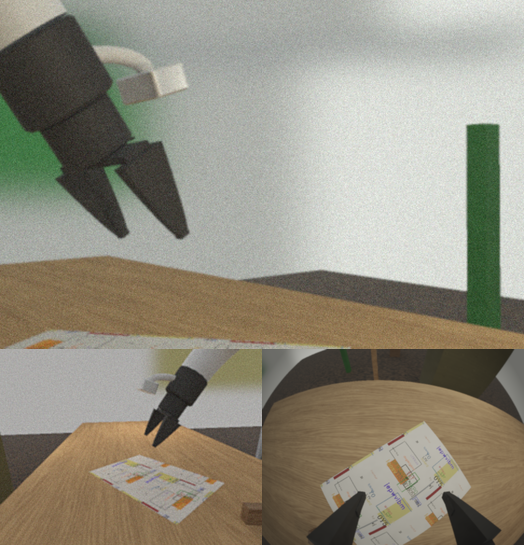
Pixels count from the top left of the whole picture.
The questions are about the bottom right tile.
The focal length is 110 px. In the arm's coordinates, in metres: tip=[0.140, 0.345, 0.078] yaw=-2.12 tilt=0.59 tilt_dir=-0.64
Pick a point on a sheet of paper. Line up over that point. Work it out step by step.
Sheet of paper: pixel (399, 487)
Where the gripper would land: (397, 490)
Error right in the picture ≈ 0.004 m
Error up in the picture ≈ 0.005 m
Picture right, in the arm's axes = (cos(yaw), sin(yaw)) = (cos(-2.12), sin(-2.12)) = (-0.522, -0.853)
Picture up, in the arm's axes = (-sin(yaw), cos(yaw)) = (0.853, -0.522)
Move = error right * picture right + error up * picture up = 0.004 * (-0.522, -0.853) + 0.005 * (0.853, -0.522) = (0.002, -0.006) m
Goal = tip + move = (0.140, 0.345) + (0.002, -0.006) = (0.142, 0.339) m
Length of the move = sqrt(0.002^2 + (-0.006)^2) = 0.006 m
Lined up before the move (within 0.02 m)? 0.006 < 0.02, so yes
